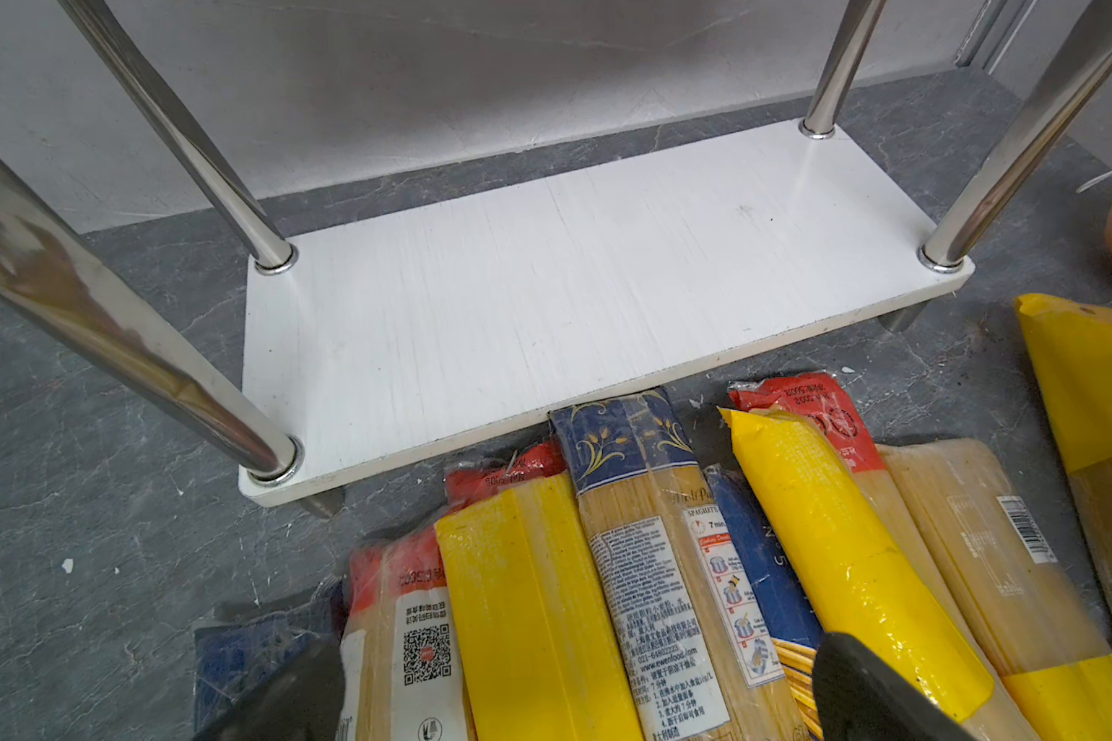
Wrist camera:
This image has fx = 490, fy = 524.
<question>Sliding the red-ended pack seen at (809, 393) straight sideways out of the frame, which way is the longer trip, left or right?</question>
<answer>left</answer>
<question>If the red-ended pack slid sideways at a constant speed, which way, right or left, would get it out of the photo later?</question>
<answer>left</answer>
